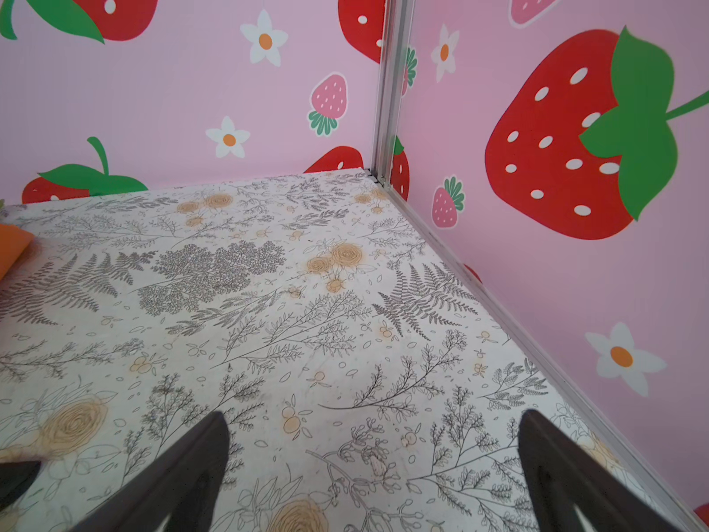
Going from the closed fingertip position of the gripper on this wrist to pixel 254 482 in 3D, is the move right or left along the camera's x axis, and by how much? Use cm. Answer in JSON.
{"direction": "left", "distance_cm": 7.3}

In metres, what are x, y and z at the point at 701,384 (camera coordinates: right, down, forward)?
(0.269, 0.086, 0.216)

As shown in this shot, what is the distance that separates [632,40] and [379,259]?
295 millimetres

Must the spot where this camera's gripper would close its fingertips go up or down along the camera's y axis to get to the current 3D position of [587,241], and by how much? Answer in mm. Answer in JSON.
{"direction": "up", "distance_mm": 70}

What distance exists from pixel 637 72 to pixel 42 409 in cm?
51.2

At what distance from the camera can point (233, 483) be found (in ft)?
0.699

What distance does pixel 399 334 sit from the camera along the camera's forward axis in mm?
307

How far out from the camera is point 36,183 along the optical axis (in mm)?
444

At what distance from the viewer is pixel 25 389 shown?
0.829 feet

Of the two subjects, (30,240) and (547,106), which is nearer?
(547,106)

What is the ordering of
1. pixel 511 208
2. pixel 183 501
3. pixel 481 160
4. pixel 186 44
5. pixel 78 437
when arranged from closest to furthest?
pixel 183 501, pixel 78 437, pixel 511 208, pixel 481 160, pixel 186 44

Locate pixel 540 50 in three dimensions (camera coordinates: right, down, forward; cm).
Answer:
(18.4, -19.8, 27.7)

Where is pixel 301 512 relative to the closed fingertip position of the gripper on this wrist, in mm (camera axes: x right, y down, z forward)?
(-39, 103, 107)

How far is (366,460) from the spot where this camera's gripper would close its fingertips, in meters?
0.156

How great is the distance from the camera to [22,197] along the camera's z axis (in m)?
0.447

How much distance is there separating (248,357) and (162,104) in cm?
38.0

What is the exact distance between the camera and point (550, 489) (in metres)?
0.079

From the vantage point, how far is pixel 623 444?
25.9cm

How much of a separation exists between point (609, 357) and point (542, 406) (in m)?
0.090

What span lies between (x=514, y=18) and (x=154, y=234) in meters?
0.479

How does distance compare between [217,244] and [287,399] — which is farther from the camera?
[217,244]

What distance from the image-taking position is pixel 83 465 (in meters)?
0.218

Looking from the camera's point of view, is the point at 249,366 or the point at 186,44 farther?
the point at 186,44

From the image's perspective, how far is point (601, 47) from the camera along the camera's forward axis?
229 mm

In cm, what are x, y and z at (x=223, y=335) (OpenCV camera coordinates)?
(-12.4, 6.2, 29.6)

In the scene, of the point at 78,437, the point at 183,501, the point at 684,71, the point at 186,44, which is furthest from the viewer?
the point at 186,44

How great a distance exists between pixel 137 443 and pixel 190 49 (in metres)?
0.444
